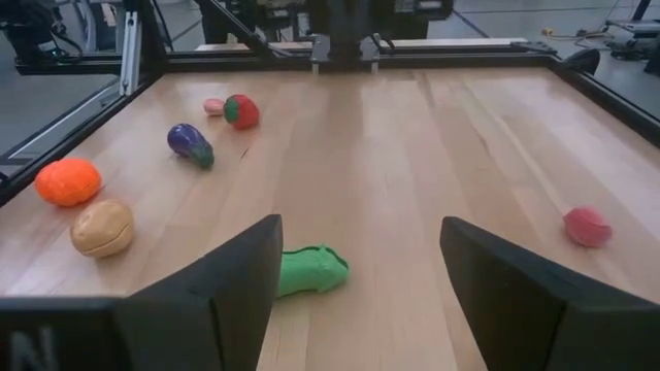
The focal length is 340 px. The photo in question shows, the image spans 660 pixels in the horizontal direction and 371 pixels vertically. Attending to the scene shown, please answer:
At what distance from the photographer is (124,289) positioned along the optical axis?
25.8 cm

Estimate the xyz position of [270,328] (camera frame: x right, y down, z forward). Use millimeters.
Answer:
(-40, 100, 228)

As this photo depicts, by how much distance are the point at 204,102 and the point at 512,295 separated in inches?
19.32

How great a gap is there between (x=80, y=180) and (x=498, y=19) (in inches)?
179.26

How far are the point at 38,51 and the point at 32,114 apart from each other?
2369 mm

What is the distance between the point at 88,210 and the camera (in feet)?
0.900

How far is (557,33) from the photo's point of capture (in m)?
3.360

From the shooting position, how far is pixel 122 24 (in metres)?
0.651

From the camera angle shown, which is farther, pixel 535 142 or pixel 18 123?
pixel 18 123

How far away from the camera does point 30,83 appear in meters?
2.880

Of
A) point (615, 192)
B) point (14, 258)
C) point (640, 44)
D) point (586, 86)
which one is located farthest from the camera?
point (640, 44)

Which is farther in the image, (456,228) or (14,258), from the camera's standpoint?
(14,258)

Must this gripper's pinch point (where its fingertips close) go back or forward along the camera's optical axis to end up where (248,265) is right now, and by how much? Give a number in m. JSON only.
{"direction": "back", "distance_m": 0.035}

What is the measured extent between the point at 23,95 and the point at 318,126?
133.44 inches

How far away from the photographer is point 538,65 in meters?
0.615

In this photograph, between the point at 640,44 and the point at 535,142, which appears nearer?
the point at 535,142

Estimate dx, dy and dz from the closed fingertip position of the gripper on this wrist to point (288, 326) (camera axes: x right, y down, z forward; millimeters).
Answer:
(-38, 80, 119)

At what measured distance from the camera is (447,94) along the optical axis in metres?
0.533

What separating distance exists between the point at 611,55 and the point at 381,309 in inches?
158.67

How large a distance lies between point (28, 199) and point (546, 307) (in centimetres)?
46.2

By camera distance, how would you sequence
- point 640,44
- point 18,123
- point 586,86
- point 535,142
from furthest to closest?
point 640,44 > point 18,123 > point 586,86 > point 535,142

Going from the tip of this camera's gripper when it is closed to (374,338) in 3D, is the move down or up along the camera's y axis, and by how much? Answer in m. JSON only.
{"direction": "down", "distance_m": 0.084}

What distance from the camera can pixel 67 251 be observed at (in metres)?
0.291

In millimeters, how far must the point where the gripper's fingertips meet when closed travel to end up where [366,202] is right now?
224

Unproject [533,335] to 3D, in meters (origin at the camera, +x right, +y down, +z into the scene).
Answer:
(0.041, 0.031, 0.066)

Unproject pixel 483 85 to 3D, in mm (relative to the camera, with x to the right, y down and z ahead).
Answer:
(259, -164, 559)

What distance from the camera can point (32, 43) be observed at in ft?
2.058
